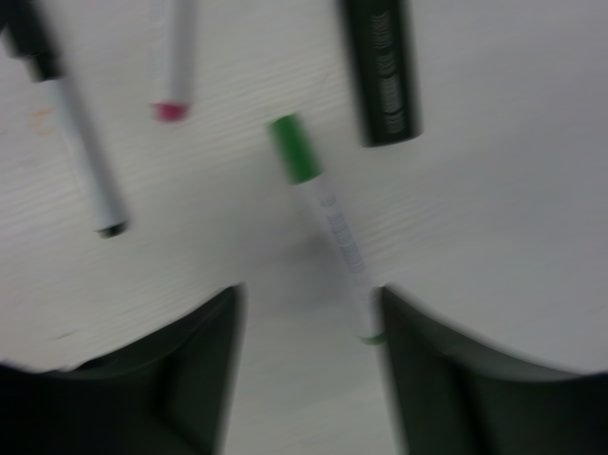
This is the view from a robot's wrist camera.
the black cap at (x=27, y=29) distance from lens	14.9cm
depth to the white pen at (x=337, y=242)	18.8cm
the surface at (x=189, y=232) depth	18.4cm
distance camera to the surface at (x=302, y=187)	17.7cm
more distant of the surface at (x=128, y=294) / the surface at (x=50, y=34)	the surface at (x=128, y=294)
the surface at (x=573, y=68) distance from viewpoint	17.8cm
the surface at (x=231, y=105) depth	17.2cm
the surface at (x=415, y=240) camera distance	19.3cm
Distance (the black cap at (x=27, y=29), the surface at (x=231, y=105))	8.4cm
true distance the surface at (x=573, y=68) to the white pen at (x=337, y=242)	14.2cm
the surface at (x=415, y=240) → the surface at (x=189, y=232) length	11.4cm
